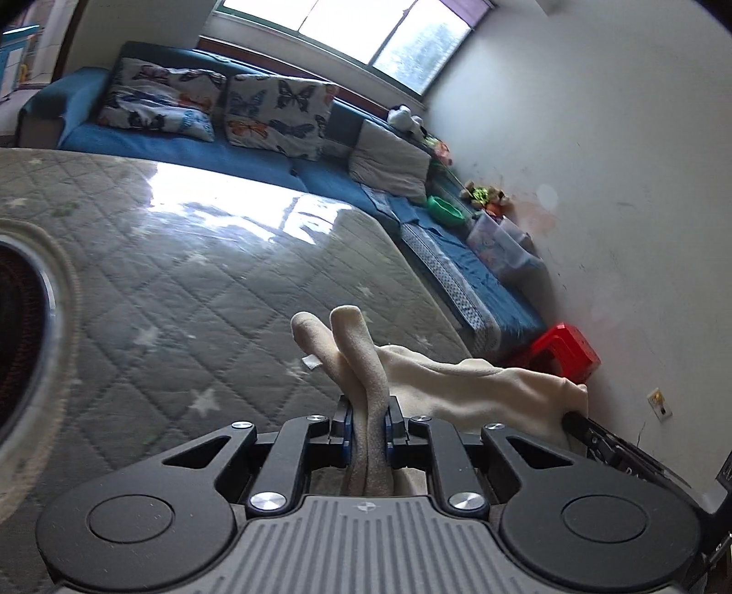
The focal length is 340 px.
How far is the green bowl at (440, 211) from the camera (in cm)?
215.3
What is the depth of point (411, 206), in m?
2.030
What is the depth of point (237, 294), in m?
0.310
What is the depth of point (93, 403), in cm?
16.3
